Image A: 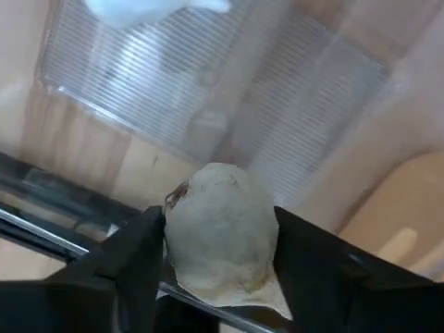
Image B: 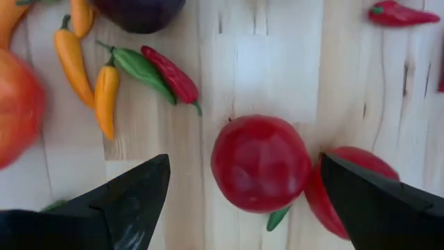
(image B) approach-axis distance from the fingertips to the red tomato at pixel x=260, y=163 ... 0.023 metres
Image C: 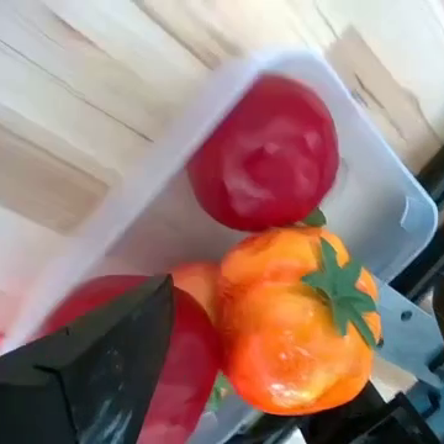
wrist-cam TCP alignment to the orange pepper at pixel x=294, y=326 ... 0.001 metres left; 0.027 metres down
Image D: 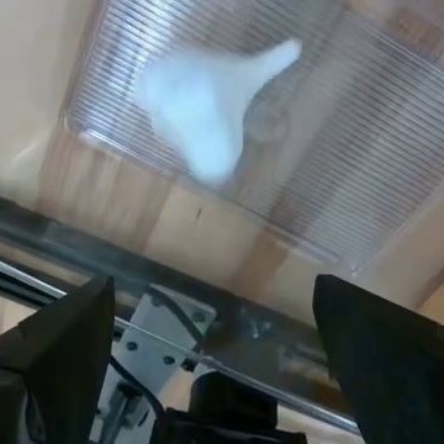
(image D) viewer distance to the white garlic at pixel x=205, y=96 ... 0.211 metres
